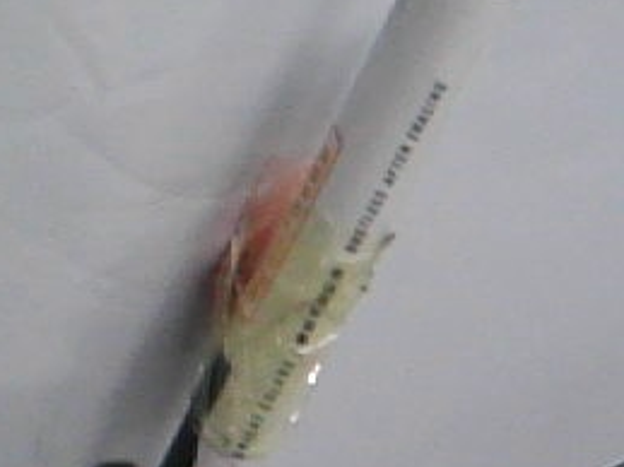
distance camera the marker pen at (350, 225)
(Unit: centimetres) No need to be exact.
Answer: 18 cm
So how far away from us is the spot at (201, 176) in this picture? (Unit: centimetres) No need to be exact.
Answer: 18 cm
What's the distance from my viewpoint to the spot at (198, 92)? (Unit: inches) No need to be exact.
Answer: 7 in
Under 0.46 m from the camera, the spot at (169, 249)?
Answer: yes
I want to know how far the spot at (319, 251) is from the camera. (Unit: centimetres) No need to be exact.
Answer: 19 cm
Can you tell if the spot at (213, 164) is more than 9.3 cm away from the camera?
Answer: yes
